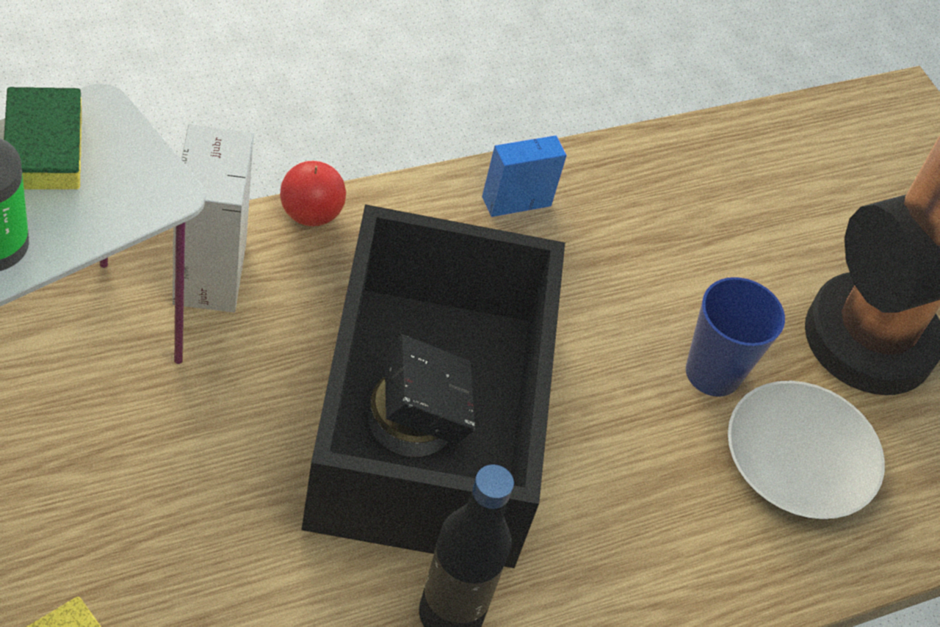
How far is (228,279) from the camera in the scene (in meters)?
1.52

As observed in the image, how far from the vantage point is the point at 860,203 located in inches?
70.72

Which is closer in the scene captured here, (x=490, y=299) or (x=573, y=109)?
(x=490, y=299)

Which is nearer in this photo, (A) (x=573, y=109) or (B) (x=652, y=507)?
(B) (x=652, y=507)

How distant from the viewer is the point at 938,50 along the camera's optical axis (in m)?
3.41

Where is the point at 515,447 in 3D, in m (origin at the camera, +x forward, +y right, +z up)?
(1.506, 0.044, -0.130)

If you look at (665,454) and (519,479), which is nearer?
(519,479)

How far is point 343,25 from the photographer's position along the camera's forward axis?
3.16 metres

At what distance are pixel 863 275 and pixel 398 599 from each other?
0.56 meters

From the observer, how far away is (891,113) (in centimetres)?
189.7

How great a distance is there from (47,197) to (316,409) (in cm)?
34.6

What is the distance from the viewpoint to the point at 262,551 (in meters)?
1.41

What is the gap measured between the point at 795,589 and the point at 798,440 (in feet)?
0.55

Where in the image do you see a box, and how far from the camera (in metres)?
(218,217), 1.449 metres

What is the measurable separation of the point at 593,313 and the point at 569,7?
1789 millimetres

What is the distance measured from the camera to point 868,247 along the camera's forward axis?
1.53m

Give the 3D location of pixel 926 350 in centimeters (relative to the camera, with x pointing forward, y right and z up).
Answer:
(163.2, 47.8, -3.9)

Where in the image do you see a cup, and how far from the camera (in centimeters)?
(739, 321), 159.1 centimeters

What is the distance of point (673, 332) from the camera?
163.9 centimetres
